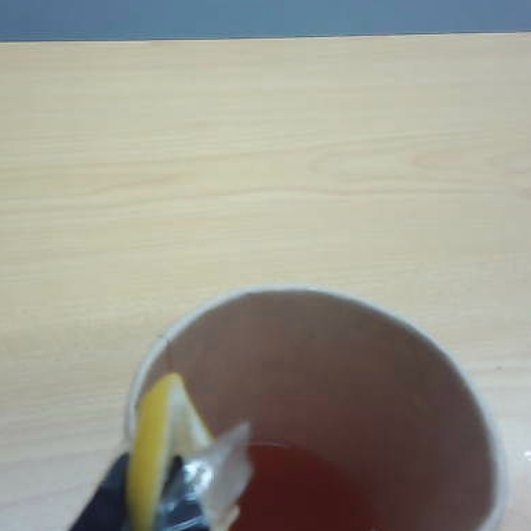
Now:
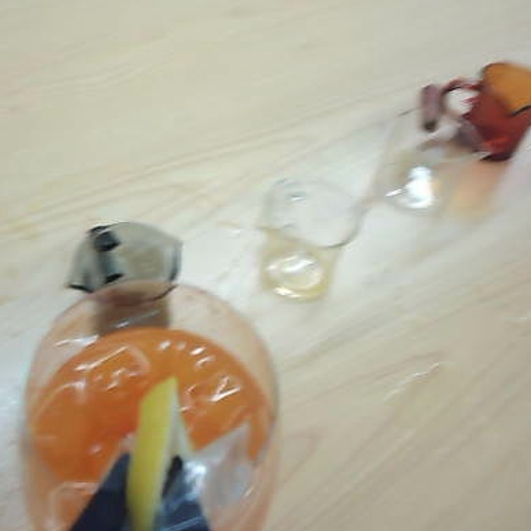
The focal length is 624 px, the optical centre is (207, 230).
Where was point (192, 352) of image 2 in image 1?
out of view
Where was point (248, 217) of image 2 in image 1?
out of view
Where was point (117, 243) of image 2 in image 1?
out of view
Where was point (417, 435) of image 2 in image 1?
out of view
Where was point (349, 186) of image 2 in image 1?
out of view
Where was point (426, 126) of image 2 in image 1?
out of view
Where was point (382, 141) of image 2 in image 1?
out of view
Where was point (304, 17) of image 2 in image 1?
out of view
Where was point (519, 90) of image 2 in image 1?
out of view
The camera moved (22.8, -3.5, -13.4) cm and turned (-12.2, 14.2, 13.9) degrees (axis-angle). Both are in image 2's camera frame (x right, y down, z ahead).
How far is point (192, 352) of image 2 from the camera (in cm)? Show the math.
In image 1: out of view, so can't triangulate
Depth: about 20.4 cm
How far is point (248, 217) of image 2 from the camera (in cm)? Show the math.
In image 1: out of view, so can't triangulate
Depth: about 46.2 cm
